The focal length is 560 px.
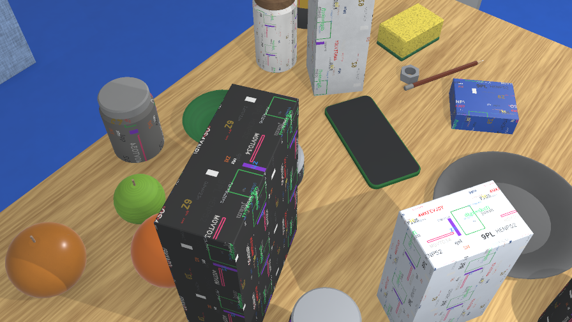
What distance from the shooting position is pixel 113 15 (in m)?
2.094

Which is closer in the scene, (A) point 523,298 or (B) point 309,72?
(A) point 523,298

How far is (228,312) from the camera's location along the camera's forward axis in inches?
20.16

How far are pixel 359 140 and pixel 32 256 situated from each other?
16.50 inches

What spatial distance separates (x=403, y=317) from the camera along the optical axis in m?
0.558

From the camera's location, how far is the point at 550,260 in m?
0.634

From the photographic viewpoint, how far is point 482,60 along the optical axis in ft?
2.822

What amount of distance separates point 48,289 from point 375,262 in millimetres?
357

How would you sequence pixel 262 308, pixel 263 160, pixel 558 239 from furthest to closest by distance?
1. pixel 558 239
2. pixel 262 308
3. pixel 263 160

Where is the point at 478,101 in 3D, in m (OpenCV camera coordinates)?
(0.263, -0.081, 0.768)

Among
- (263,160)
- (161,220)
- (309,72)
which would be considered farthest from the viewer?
(309,72)

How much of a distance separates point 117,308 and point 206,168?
254 millimetres

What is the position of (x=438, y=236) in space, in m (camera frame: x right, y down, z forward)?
(0.129, 0.064, 0.475)

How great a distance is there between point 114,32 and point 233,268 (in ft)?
5.840

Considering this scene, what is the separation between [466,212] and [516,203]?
241 mm

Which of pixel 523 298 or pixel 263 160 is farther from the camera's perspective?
pixel 523 298

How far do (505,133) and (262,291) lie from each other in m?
0.423

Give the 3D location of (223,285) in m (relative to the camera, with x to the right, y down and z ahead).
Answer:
(-0.052, 0.104, 0.469)

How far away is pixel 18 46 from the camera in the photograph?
1.844 m

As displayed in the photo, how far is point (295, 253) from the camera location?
2.155 feet

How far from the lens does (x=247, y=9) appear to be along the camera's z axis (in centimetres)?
211.3

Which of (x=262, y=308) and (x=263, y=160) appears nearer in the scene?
(x=263, y=160)

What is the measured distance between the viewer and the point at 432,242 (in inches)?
18.55
